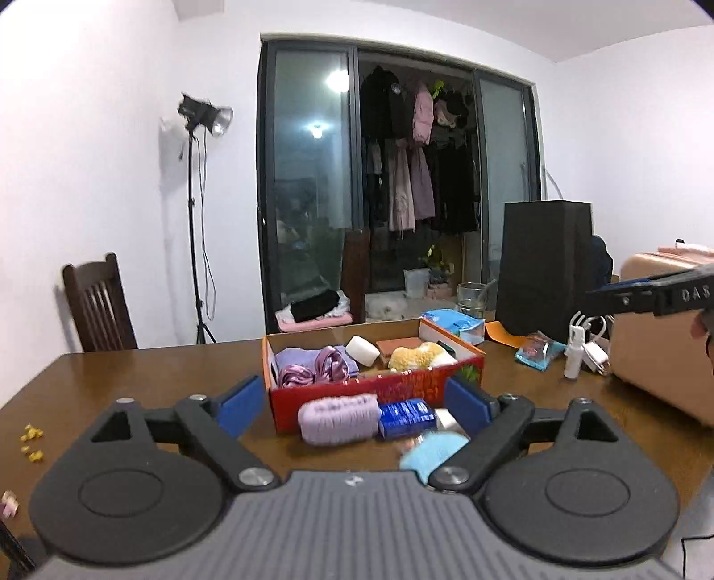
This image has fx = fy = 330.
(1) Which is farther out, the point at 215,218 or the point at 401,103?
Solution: point at 401,103
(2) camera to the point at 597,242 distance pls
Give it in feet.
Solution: 6.2
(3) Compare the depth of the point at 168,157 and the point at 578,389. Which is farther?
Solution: point at 168,157
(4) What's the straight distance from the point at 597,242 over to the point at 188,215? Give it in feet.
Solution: 8.6
